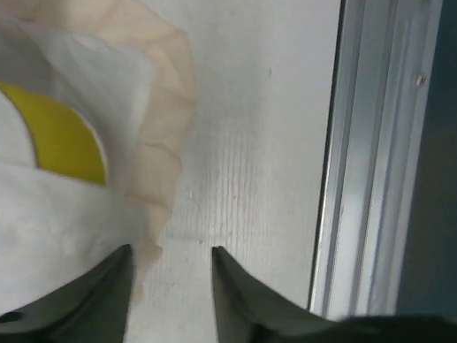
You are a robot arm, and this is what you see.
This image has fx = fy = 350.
How much more forward travel do the fingers need to be level with the metal rail at pixel (x=372, y=156)? Tell me briefly.
Answer: 15.7 cm ahead.
For alignment with the metal rail at pixel (x=372, y=156), would you move the gripper left or right? Tell me briefly.
Answer: Right, no doubt.
Along the tool's pointing axis, how far past the tip is the frill at pixel (x=165, y=129)? Tell me briefly.
Answer: Still 15.4 cm.
Sideways adjustment for the frill at pixel (x=165, y=129)? Tell me briefly.
Answer: Maybe 1.4 cm left.
